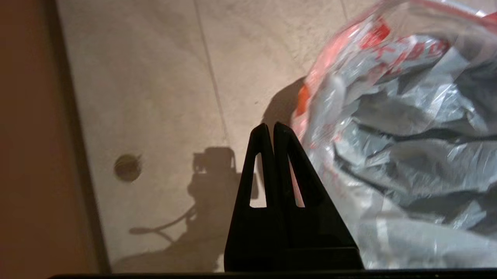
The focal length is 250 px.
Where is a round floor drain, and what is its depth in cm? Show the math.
Pixel: (126, 166)
Opposite edges: (114, 164), (140, 171)
Apparent size = √((140 − 114)² + (171 − 164)²) = 27 px
Actual size ≈ 6.1 cm
Depth = focal length × actual size / apparent size = 250 × 6.1 / 27 = 56.5 cm
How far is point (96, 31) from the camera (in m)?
0.571
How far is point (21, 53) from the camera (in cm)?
48.4
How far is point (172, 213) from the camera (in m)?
0.556
